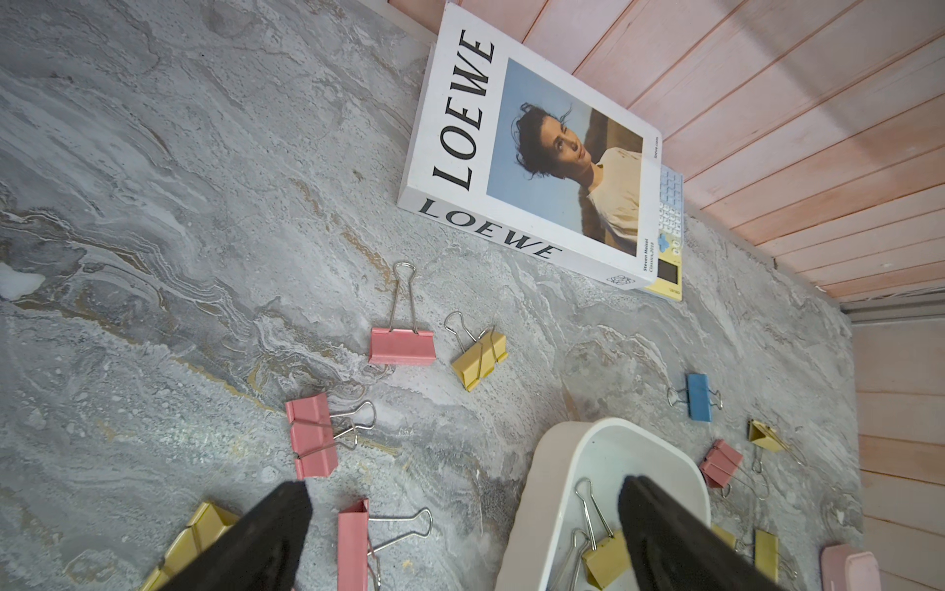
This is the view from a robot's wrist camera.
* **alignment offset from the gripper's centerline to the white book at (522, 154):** 5.2 centimeters to the right; 6.4 centimeters up
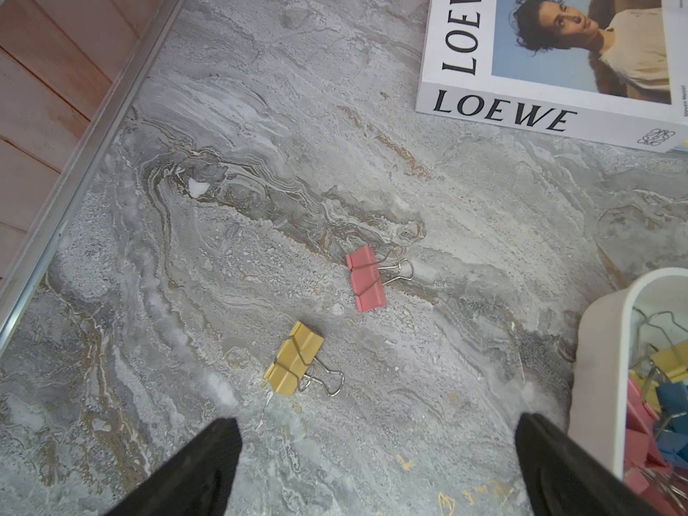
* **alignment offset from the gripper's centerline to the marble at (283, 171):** 9.4 centimeters to the left; 2.7 centimeters up
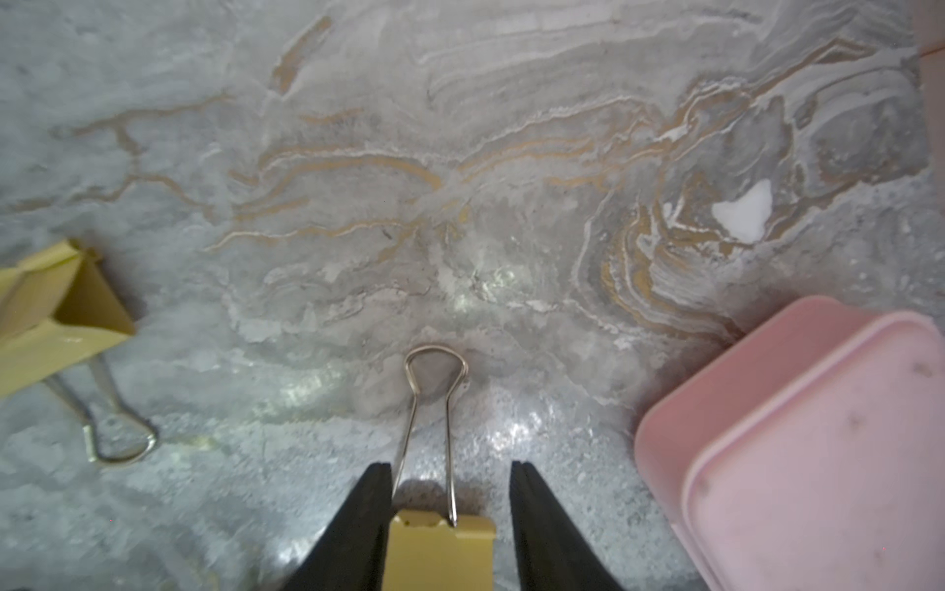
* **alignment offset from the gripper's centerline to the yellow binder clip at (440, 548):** 0.5 centimeters to the left; 3.2 centimeters down
